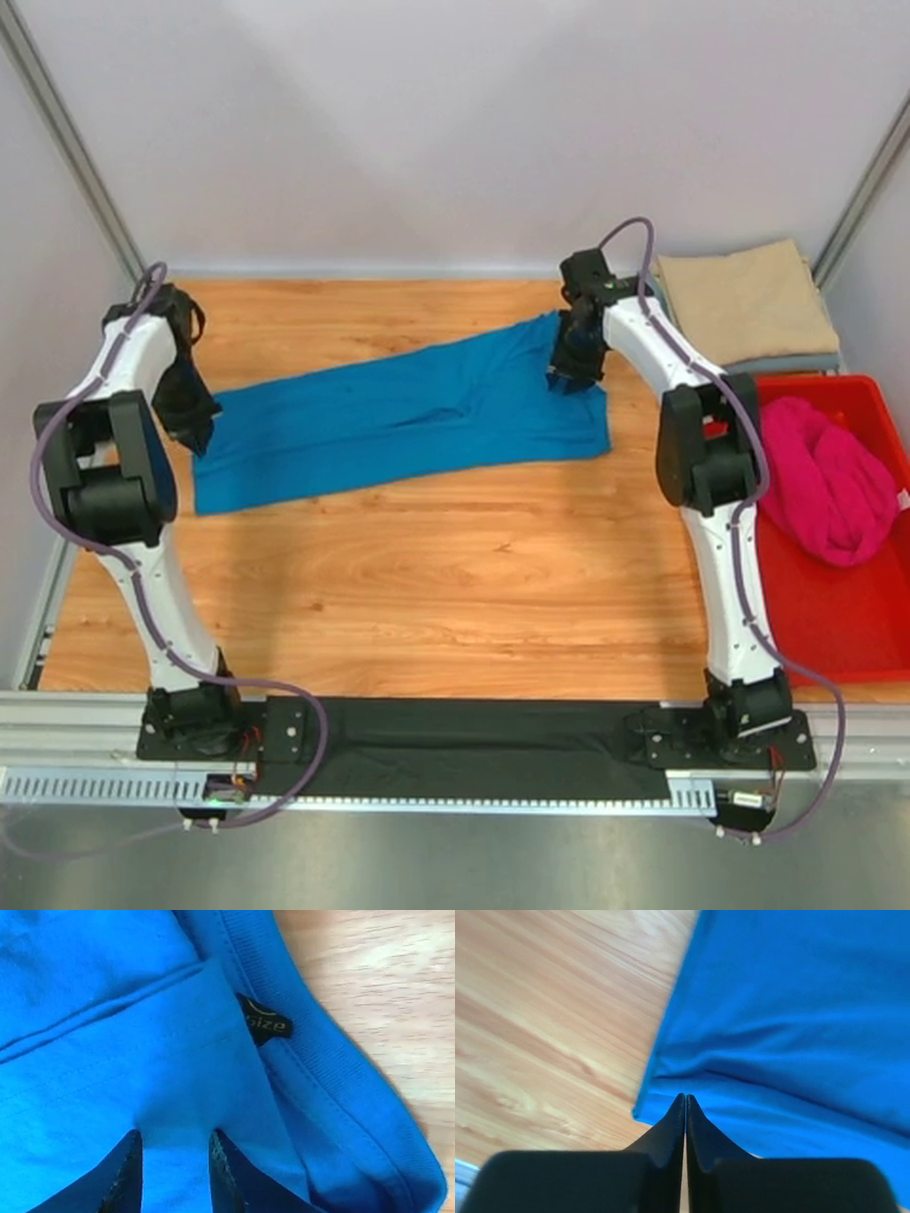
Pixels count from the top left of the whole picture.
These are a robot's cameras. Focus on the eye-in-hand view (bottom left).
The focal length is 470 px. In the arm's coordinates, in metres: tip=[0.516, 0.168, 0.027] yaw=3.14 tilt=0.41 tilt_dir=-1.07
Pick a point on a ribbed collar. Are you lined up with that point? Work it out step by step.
Ribbed collar: pixel (281, 948)
Where the gripper would land: (175, 1141)
Gap right in the image ≈ 0.028 m
Gap up in the image ≈ 0.062 m
Image right, in the arm's axes = (cos(yaw), sin(yaw)) = (cos(3.14), sin(3.14)) = (-1.000, 0.002)
Image up, in the arm's axes = (-sin(yaw), cos(yaw)) = (-0.002, -1.000)
Move = gap right · image right + gap up · image up = 0.028 · (-1.000, 0.002) + 0.062 · (-0.002, -1.000) = (-0.028, -0.062) m
Goal = tip + move = (0.516, 0.168) + (-0.028, -0.062) = (0.488, 0.106) m
Distance to move = √((-0.028)² + (-0.062)²) = 0.068 m
Lined up (within 0.02 m)? 0.068 ≥ 0.02, so no
